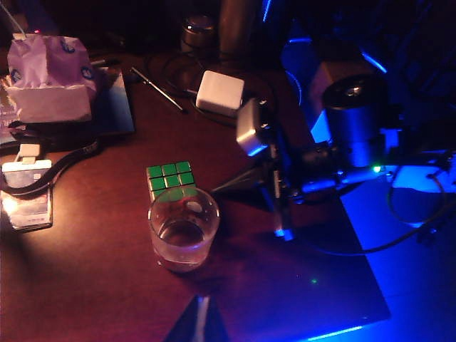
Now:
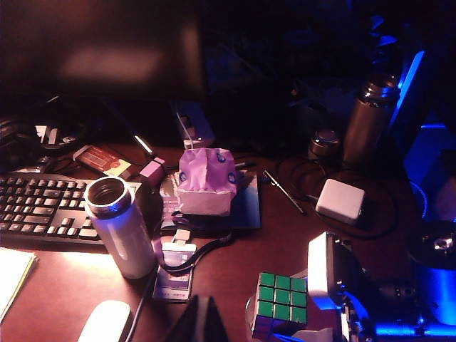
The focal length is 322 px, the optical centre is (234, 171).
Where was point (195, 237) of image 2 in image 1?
[48, 152]
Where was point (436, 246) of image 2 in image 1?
moved
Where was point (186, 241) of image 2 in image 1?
[36, 158]
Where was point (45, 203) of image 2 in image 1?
out of view
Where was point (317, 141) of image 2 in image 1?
[189, 28]
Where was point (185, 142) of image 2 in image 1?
[16, 36]
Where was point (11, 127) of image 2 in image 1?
out of view
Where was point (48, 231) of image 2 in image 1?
out of view
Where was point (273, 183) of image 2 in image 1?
[143, 81]
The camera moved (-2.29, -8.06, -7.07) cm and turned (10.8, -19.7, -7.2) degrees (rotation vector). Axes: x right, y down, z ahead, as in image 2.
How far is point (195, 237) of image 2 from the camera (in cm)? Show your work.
In image 1: (48, 152)
Lens distortion: small
Corrected for the turn = (48, 152) rotated by (-10.8, 19.7, 7.2) degrees = (175, 198)
Parallax in y = 198 - 237 = -39 px
Pixels from centre = 198 - 171 = 27 px
Depth = (focal length * move down - pixels from centre * move ahead) / parallax = (322 * (-8.06) - 27 * (-7.07)) / (-39) = (-2595.32 - (-190.89)) / (-39) = -2404.43 / (-39) = 61.7 cm
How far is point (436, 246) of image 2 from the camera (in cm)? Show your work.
In image 1: it moved, so can't triangulate
Estimated depth: about 29.7 cm
